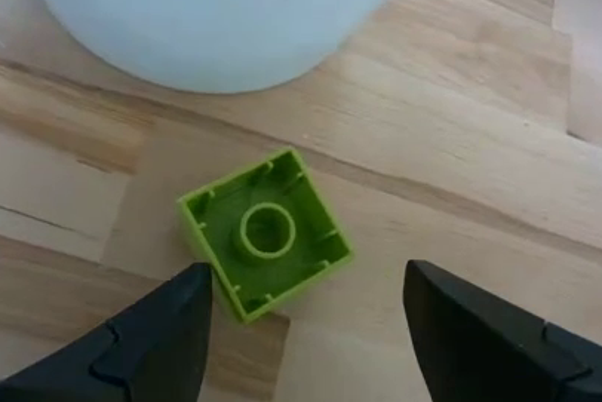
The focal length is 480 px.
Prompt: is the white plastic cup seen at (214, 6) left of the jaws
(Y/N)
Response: Y

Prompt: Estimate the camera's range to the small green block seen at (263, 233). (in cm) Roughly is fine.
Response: 13 cm

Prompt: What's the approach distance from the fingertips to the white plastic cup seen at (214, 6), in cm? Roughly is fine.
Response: 1 cm

